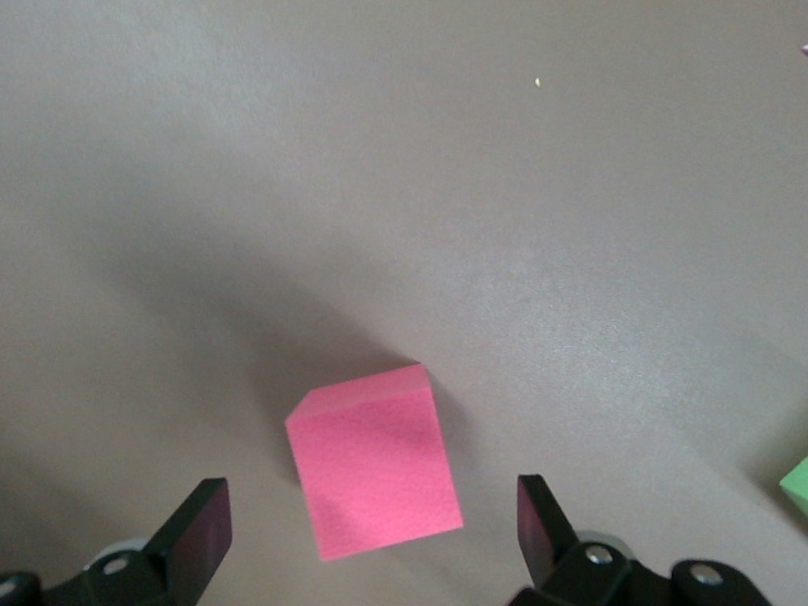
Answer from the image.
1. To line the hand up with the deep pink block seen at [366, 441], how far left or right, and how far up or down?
Left by 5 mm / up by 3 mm
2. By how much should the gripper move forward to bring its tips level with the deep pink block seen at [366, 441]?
Approx. 29 mm
